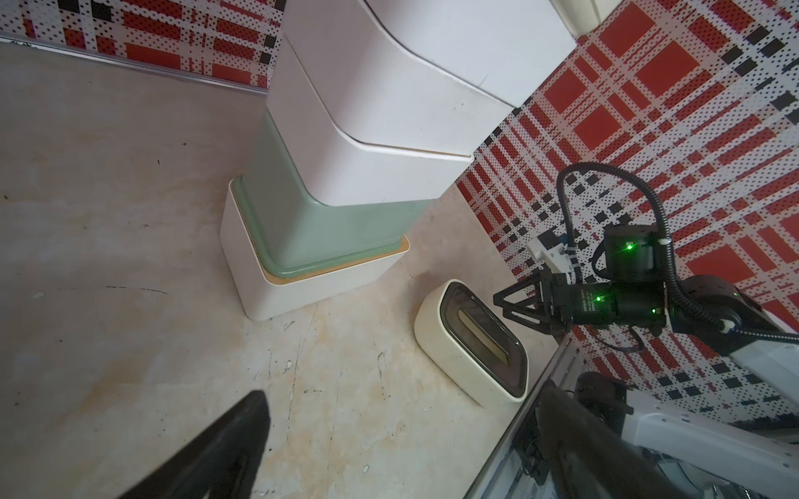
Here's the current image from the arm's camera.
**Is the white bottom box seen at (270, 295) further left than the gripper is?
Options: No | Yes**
Yes

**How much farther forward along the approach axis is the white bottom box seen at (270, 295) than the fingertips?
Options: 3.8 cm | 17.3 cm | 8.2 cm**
17.3 cm

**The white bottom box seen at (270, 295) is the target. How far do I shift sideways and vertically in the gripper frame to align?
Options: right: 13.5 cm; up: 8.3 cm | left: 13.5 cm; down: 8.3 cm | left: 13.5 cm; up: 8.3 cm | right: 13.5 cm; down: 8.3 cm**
left: 13.5 cm; down: 8.3 cm

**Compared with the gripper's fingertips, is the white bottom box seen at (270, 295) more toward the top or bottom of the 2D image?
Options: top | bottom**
top

